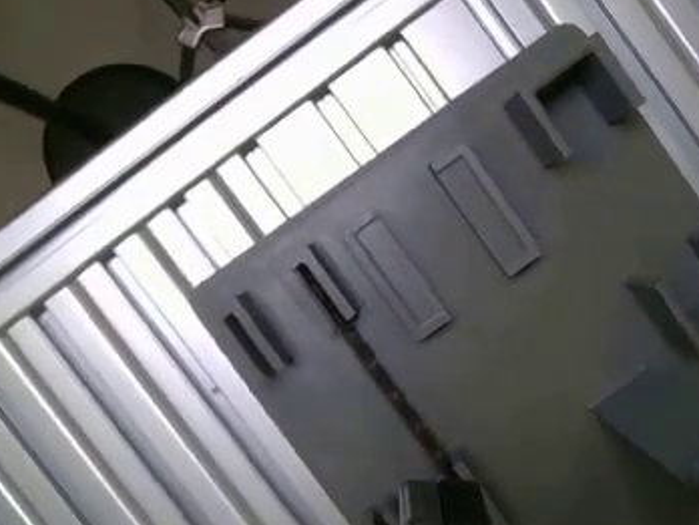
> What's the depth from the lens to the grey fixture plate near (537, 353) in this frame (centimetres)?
Close to 34 centimetres.
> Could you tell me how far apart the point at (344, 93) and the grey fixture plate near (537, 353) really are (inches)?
6 inches
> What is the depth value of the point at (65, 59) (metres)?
That's 1.16 metres.
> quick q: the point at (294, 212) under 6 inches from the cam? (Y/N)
N
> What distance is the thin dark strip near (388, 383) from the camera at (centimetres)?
I'd say 34 centimetres.
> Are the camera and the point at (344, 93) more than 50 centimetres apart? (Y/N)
N
